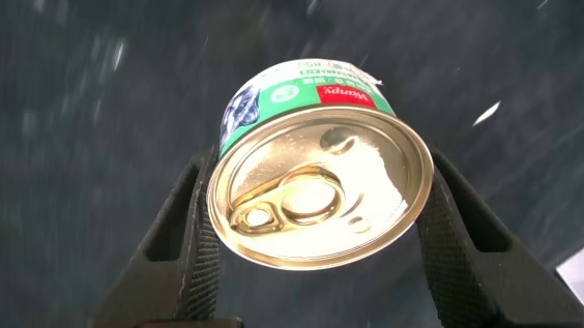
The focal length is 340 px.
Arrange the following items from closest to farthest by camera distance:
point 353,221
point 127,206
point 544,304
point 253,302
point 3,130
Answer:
point 544,304, point 353,221, point 3,130, point 127,206, point 253,302

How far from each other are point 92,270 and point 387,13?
222mm

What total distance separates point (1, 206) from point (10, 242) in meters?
0.02

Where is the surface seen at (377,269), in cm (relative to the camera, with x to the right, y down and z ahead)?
(6.5, 8.0, 25.5)

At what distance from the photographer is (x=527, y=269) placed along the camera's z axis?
7.5 cm

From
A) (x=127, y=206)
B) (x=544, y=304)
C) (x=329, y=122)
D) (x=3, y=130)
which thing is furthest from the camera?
(x=127, y=206)

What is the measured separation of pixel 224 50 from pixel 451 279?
142mm

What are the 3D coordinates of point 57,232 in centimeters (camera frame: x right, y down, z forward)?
(-12.5, 3.6, 17.4)

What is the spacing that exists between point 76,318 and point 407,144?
0.21m

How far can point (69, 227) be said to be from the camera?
6.91 inches

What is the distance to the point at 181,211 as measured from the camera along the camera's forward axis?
9.6 centimetres

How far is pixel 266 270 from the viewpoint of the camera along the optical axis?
0.22 metres

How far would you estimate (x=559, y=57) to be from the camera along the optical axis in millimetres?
238

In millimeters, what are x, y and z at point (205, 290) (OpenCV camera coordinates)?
(-23, 34, 89)

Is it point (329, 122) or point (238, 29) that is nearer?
point (329, 122)

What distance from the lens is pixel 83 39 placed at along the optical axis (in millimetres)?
149

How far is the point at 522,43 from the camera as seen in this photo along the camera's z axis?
0.735ft

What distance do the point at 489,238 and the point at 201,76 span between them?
0.14 m

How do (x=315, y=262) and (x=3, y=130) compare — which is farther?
(x=3, y=130)

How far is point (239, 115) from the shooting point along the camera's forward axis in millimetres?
96

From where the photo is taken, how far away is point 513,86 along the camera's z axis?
0.23 metres

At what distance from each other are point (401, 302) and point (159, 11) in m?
0.27

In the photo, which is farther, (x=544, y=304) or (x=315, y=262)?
(x=315, y=262)
